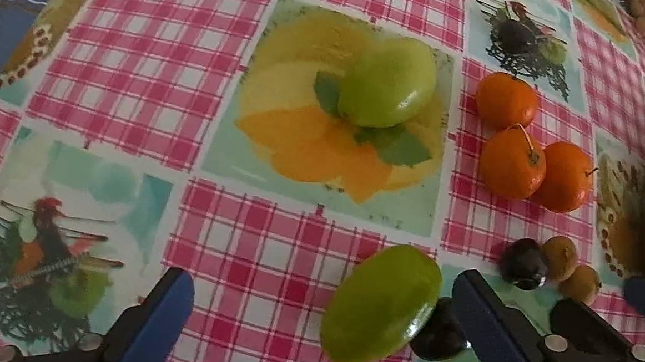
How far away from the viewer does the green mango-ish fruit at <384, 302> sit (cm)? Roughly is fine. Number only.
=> 11
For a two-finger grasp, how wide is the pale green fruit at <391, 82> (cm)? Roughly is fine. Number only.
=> 4
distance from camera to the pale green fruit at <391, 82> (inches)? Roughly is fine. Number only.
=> 6
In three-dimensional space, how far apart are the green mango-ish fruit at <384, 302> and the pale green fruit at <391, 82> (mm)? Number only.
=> 90
